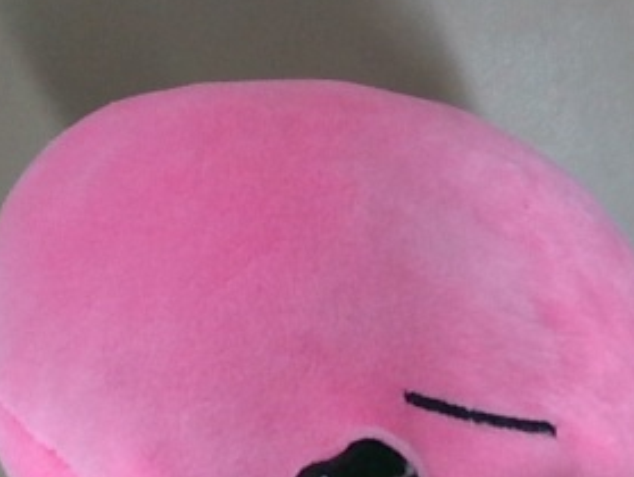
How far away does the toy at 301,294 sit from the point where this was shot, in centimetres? Its depth is about 20.5 centimetres.
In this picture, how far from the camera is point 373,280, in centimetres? 20.3 centimetres, roughly.
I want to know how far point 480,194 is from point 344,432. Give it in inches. They're about 2.8 inches apart.
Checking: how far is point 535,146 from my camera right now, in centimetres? Roughly 41.4 centimetres from the viewpoint.
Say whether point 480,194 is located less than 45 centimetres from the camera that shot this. Yes
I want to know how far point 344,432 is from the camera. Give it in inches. About 7.1 inches from the camera.
